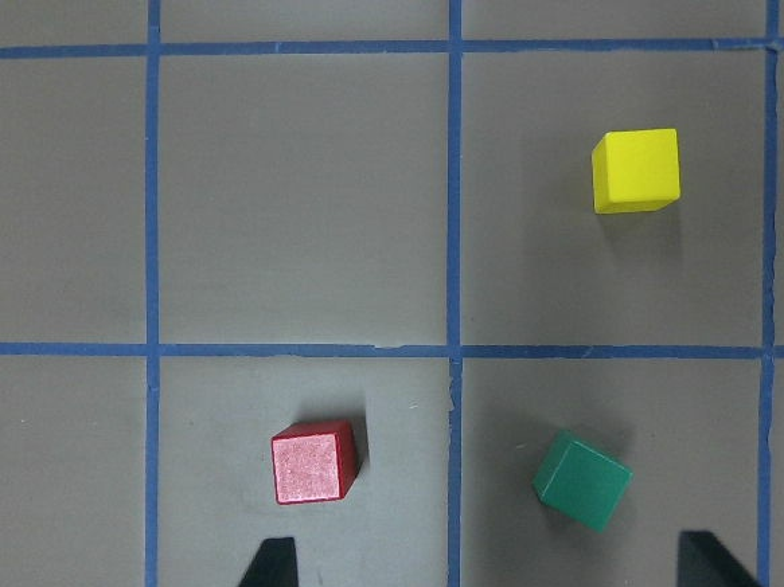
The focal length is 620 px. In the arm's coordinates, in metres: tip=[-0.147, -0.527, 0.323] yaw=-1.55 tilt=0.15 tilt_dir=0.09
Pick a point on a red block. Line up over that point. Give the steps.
Red block: pixel (315, 460)
Going straight down, the gripper lands at: (458, 413)
Gap right in the image ≈ -0.103 m
Gap up in the image ≈ -0.025 m
Image right, in the arm's axes = (cos(yaw), sin(yaw)) = (cos(-1.55), sin(-1.55)) = (0.021, -1.000)
Image up, in the arm's axes = (-sin(yaw), cos(yaw)) = (1.000, 0.021)
Move = gap right × image right + gap up × image up = -0.103 × (0.021, -1.000) + (-0.025) × (1.000, 0.021) = (-0.027, 0.102) m
Target = tip + move = (-0.147, -0.527) + (-0.027, 0.102) = (-0.174, -0.425) m
Distance to move = √((-0.027)² + 0.102²) = 0.106 m
Lined up already (within 0.02 m)? 0.106 ≥ 0.02, so no
